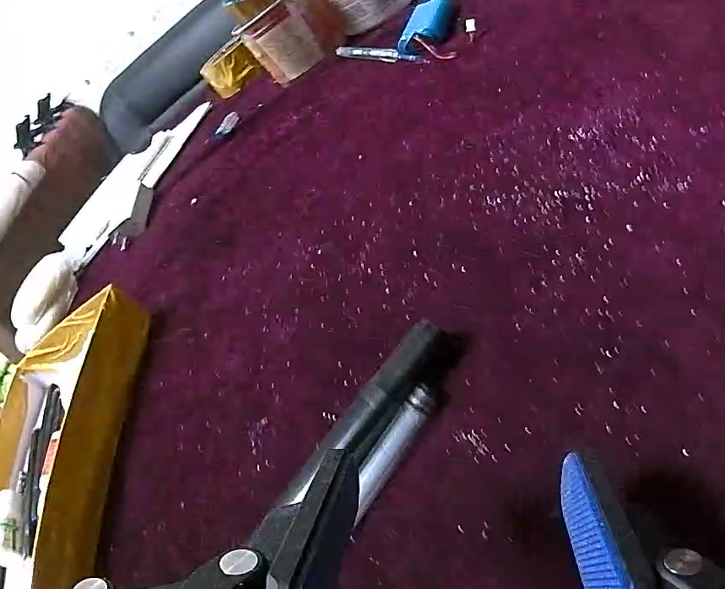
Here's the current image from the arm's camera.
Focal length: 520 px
Q1. Does the surface at (579, 530) fall at a range of less than 6.2 cm from the camera?
A1. Nope.

Q2. Depth reading at the surface at (439, 224) in cm? Digits only.
A2. 22.8

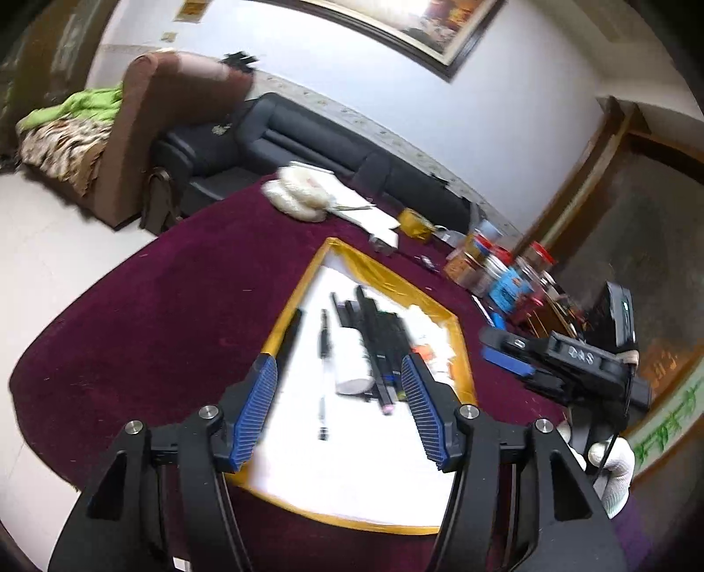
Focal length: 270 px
Q3. Does the surface at (259, 113) fall at a range of less than 300 cm from the camera?
A3. Yep.

Q4. Depth reading at the surface at (268, 290) in cm? Digits only.
A4. 28.5

